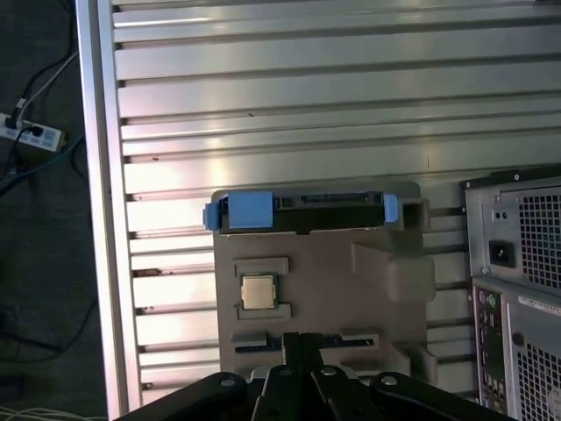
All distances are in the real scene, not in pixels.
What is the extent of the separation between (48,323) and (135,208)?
3.655 ft

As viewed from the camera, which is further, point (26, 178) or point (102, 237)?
point (26, 178)

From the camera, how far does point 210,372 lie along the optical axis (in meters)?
0.364

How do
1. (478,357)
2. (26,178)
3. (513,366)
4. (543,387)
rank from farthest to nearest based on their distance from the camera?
(26,178) > (478,357) > (513,366) > (543,387)

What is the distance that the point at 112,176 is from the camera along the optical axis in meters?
0.361

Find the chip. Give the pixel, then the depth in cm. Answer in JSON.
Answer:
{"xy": [258, 292], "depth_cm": 34.5}

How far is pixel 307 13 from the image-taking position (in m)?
0.366

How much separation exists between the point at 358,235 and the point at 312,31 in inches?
8.71

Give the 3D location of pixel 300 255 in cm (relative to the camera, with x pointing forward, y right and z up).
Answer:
(35.7, 2.2, -4.1)

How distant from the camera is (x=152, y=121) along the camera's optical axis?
365mm

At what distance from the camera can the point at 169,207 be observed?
0.363 metres

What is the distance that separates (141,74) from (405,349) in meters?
0.398

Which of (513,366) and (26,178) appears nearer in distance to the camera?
(513,366)

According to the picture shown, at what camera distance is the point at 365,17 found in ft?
1.203

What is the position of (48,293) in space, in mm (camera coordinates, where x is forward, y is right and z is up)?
(1187, -796, -268)

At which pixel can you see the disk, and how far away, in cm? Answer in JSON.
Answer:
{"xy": [302, 211], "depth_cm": 21.1}

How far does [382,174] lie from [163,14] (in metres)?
0.287

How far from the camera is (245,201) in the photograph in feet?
0.674

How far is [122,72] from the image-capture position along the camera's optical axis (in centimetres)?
36.2
